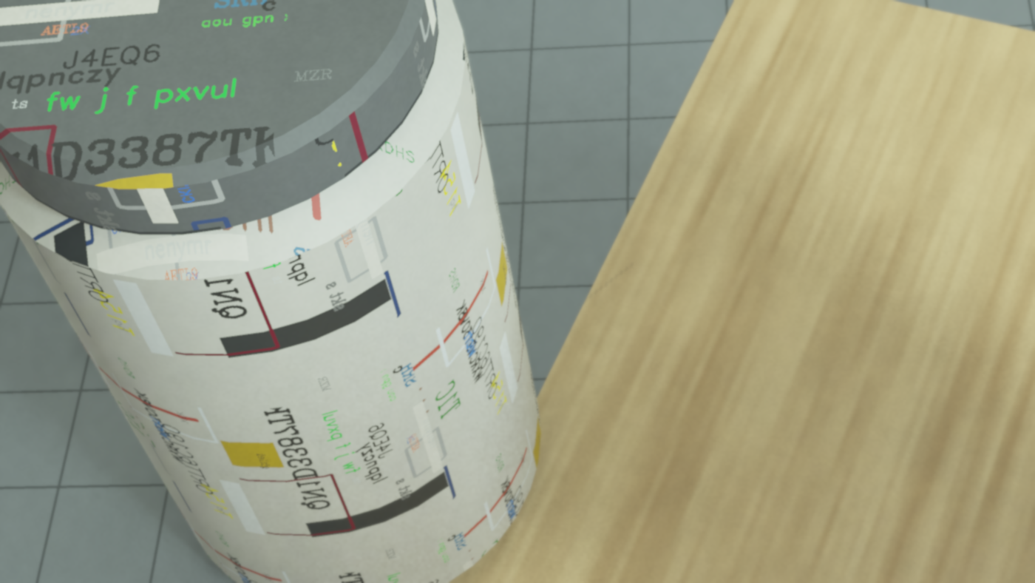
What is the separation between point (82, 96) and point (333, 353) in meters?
0.058

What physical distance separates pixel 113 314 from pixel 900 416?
18.2 cm

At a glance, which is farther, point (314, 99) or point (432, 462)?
point (432, 462)

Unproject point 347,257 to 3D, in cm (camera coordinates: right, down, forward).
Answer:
(-2.7, -0.5, 26.2)

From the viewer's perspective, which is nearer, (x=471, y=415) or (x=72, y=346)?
(x=471, y=415)

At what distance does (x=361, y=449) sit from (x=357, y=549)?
3.5cm

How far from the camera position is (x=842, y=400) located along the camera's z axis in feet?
1.229

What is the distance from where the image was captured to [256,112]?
24.6 cm

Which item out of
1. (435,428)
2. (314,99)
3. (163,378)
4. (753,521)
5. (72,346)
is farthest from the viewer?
(72,346)

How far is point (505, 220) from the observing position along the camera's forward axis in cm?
41.5

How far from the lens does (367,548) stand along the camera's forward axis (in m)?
0.330

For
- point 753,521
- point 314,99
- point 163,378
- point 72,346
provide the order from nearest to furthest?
point 314,99, point 163,378, point 753,521, point 72,346

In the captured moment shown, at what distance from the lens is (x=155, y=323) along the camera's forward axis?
10.51 inches

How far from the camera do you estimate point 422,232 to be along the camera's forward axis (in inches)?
10.71

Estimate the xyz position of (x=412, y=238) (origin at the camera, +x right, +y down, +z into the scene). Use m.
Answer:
(-0.017, -0.009, 0.270)

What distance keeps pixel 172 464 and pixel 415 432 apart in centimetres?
4.8

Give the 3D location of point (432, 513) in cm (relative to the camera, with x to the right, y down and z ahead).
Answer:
(-1.7, 4.4, 33.0)

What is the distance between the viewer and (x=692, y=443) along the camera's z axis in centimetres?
37.3

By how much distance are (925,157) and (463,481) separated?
0.154 m

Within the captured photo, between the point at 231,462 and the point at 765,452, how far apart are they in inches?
4.93

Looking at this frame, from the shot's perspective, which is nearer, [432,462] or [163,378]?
[163,378]

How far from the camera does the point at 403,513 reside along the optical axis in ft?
1.065

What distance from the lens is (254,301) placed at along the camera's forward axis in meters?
0.261
